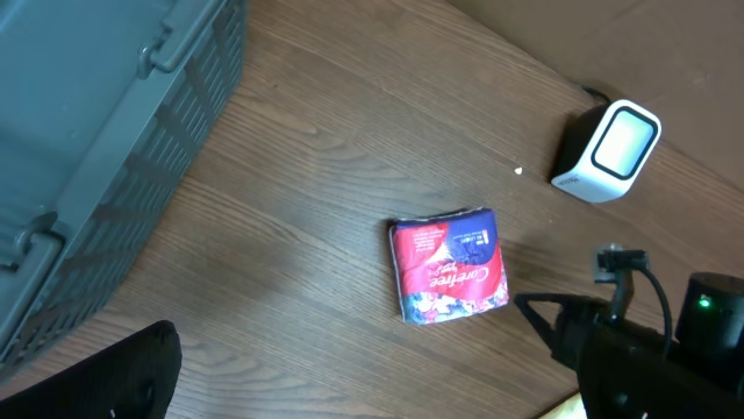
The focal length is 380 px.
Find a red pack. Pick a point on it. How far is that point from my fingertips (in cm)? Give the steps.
Where the fingertips would meet: at (369, 344), depth: about 9.5 cm
Red pack: at (450, 274), depth: about 44.4 cm
Forward = object depth - fingertip depth = 44.4 - 9.5 = 34.9 cm
Right of the fingertips: about 9.1 cm
Down from the fingertips: about 4.1 cm
Distance = sqrt(forward^2 + right^2 + down^2) = sqrt(34.9^2 + 9.1^2 + 4.1^2) = 36.3 cm
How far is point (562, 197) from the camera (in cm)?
56.2
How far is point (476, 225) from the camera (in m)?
0.459
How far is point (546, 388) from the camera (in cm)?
53.2
